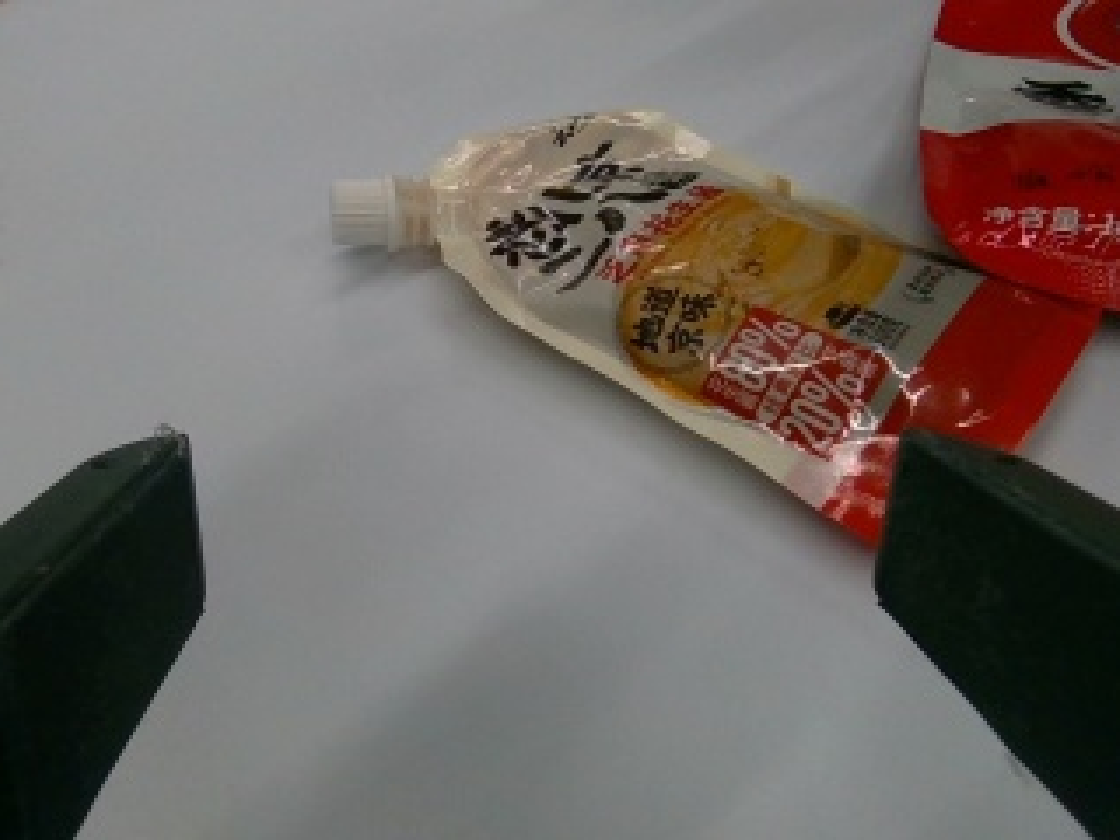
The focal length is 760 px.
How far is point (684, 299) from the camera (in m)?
0.170
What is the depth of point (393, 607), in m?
0.153
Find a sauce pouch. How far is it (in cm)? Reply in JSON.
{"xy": [796, 334], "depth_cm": 15.7}
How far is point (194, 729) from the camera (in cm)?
14.2
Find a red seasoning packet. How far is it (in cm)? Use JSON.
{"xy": [1062, 78], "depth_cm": 22.3}
